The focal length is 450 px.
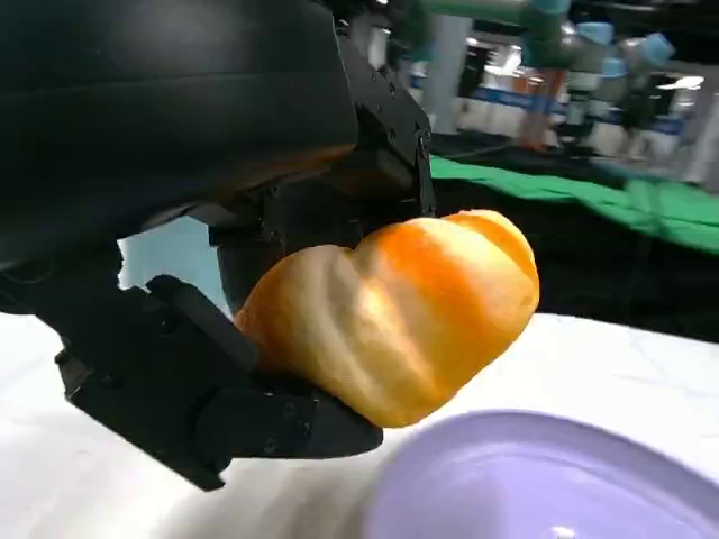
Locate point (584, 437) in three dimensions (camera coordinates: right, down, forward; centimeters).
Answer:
(11.6, 8.8, 23.2)

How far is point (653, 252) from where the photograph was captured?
2.123 feet

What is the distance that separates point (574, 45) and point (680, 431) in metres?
0.982

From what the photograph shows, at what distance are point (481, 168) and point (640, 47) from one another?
29.34 inches

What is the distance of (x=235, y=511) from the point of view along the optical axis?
19.1cm

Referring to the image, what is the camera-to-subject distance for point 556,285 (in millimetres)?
687

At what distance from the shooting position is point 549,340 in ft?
1.342

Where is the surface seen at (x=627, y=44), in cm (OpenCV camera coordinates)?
(67.3, -58.7, 112.4)

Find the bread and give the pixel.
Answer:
(393,316)

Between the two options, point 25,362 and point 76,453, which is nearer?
point 76,453

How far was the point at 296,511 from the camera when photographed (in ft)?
0.642

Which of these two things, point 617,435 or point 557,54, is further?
point 557,54

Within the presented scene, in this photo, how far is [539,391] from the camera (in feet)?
1.063

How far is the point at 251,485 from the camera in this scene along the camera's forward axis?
0.205m

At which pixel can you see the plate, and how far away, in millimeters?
(539,484), 217 millimeters

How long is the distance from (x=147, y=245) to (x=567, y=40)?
1.071m

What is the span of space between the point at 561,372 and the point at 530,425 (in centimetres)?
14.4

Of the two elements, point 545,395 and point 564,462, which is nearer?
point 564,462

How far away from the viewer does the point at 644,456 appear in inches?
8.89
